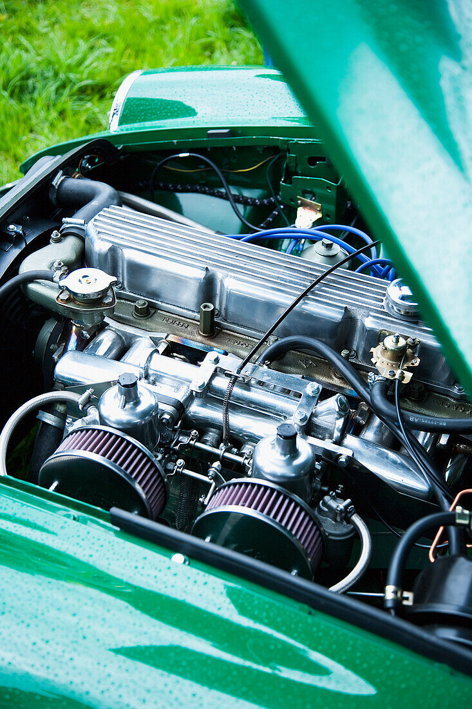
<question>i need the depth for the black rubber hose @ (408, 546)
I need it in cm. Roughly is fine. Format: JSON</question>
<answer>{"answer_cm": 114}</answer>
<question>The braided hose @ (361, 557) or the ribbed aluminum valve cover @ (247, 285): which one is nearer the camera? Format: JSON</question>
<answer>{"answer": "braided hose"}</answer>
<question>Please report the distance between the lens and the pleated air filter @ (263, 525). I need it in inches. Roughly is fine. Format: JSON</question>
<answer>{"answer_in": 48}</answer>
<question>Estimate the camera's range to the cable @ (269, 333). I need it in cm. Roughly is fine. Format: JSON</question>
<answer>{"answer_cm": 144}</answer>
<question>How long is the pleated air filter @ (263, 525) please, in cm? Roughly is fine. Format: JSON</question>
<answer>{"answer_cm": 14}</answer>
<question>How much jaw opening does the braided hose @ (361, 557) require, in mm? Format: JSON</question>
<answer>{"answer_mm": 13}</answer>
